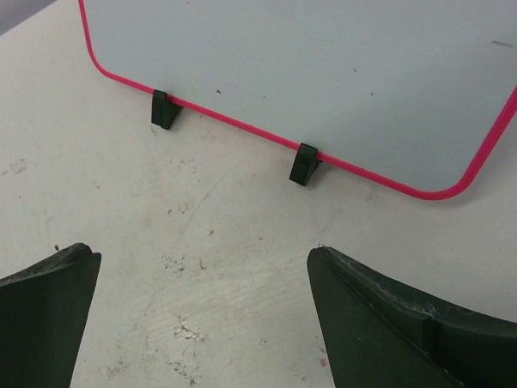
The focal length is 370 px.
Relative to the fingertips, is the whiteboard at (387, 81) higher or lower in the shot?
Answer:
higher
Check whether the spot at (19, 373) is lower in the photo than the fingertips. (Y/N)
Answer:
Y
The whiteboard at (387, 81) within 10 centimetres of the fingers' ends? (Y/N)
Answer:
N
